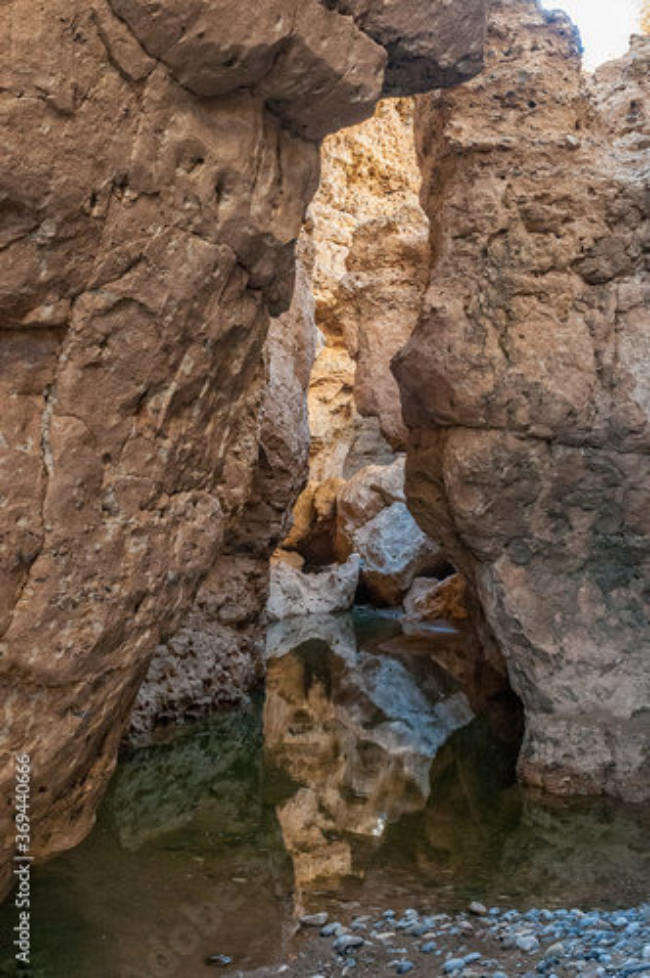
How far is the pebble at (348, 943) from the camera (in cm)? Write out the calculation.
Opposite edges: (333, 947), (362, 938)
Actual span ≈ 13.4 cm
Span in pixels = √((362 − 333)² + (947 − 938)²) = 30 px
Focal length ≈ 830 px
Distance from the camera = focal length × actual span / span in pixels = 830 × 13.4 / 30 = 370.7 cm
